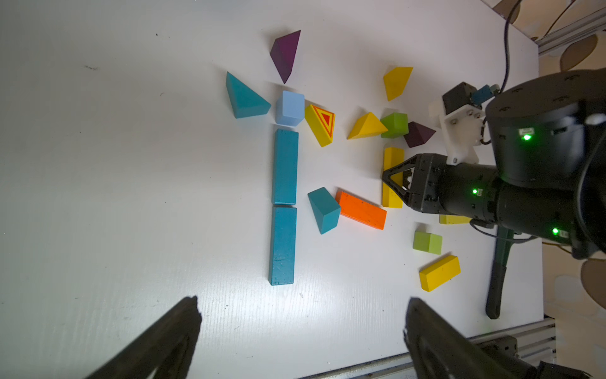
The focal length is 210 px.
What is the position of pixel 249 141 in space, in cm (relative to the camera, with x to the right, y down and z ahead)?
(-6.7, -5.6, 26.7)

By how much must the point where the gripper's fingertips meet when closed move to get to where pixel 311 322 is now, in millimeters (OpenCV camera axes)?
(13, 120, 192)

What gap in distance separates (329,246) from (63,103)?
0.32 m

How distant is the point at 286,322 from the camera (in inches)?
10.77

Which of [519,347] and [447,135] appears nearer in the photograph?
[447,135]

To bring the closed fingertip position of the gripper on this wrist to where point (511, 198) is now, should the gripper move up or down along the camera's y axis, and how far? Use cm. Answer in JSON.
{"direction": "up", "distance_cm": 4.3}

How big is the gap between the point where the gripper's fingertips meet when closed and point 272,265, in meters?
0.17

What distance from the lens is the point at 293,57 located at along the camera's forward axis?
0.871ft

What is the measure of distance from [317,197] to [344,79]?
0.18 meters

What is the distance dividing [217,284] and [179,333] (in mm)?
180

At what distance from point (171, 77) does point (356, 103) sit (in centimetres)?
25.4

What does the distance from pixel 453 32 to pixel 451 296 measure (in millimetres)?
505

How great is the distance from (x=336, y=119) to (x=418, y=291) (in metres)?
0.31

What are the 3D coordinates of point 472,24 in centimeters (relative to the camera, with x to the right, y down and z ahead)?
(38.2, -34.7, 47.6)

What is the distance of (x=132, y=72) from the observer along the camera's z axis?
0.22 m

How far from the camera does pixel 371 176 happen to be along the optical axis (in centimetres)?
34.2

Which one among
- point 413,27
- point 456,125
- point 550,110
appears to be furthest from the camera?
point 413,27

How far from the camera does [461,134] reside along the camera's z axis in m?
0.25

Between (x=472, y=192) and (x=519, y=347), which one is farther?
(x=519, y=347)

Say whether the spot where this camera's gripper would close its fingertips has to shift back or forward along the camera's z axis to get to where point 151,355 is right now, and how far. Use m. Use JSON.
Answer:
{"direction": "back", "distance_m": 0.028}

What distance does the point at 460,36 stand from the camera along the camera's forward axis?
0.46 m

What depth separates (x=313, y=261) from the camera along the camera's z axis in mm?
293

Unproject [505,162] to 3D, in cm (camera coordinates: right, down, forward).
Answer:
(17.6, -2.2, 18.4)

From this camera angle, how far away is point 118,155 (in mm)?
215

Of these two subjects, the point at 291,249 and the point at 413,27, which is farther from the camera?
the point at 413,27

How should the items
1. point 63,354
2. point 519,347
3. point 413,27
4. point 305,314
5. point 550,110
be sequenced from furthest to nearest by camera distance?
1. point 519,347
2. point 413,27
3. point 305,314
4. point 63,354
5. point 550,110

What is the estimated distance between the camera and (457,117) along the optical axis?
0.26 m
